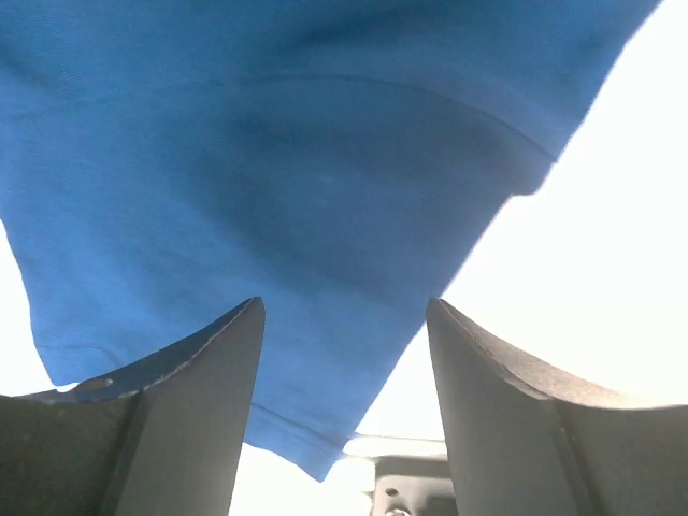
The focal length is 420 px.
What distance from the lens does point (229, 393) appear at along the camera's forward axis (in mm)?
106

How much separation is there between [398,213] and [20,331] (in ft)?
0.61

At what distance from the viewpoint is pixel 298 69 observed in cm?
13.6

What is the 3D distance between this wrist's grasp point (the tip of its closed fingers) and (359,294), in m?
0.02

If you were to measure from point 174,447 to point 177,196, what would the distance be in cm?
10.9

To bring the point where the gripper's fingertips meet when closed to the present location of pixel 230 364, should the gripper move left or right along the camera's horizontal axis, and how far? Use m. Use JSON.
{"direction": "left", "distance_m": 0.029}

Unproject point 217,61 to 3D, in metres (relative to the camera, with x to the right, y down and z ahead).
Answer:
(-0.043, -0.064, 0.138)

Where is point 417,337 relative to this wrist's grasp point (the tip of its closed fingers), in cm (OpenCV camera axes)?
(3.2, 1.8, 3.0)

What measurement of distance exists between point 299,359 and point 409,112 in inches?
4.76

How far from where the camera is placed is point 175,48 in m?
0.14

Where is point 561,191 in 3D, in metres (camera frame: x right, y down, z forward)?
(0.079, -0.023, 0.153)

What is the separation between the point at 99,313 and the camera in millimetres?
189

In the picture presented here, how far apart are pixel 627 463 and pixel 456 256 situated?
119mm

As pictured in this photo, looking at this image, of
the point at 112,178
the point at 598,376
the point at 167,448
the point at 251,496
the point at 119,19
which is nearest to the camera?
the point at 167,448

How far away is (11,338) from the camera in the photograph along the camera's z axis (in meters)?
0.20

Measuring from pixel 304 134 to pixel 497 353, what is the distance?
9.7cm

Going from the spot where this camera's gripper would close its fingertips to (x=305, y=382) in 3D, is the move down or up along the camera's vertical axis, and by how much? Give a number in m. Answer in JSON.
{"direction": "down", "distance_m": 0.045}

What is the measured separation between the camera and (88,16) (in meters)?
0.13

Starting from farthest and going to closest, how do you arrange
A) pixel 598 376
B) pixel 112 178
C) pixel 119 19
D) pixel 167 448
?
pixel 598 376 → pixel 112 178 → pixel 119 19 → pixel 167 448

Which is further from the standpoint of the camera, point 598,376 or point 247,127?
point 598,376

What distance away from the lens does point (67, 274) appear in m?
0.18

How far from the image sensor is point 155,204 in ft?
0.54

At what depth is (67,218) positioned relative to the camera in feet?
0.55

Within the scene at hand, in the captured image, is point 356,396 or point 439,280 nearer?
point 439,280

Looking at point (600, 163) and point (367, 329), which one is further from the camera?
point (367, 329)

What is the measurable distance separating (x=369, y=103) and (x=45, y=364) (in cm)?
20.0

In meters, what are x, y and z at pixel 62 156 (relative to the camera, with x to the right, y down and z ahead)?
(-0.109, -0.037, 0.158)
